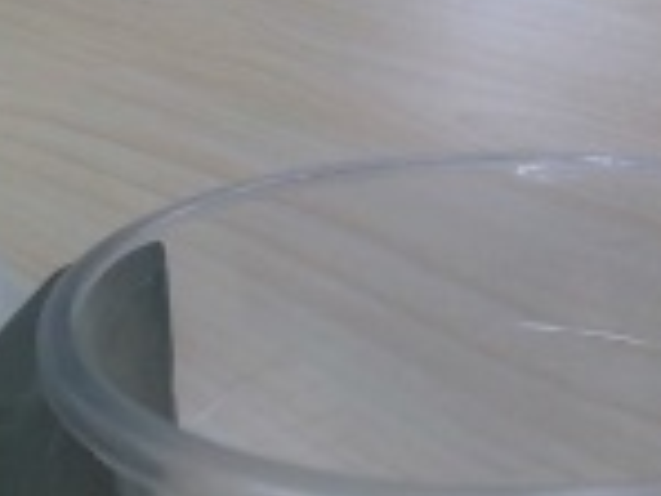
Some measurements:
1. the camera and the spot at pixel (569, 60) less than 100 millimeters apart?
nope
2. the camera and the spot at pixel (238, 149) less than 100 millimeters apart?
nope
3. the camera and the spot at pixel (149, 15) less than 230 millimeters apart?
nope
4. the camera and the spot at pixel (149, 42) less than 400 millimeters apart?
yep
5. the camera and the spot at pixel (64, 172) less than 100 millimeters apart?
nope
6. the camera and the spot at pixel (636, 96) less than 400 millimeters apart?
yep
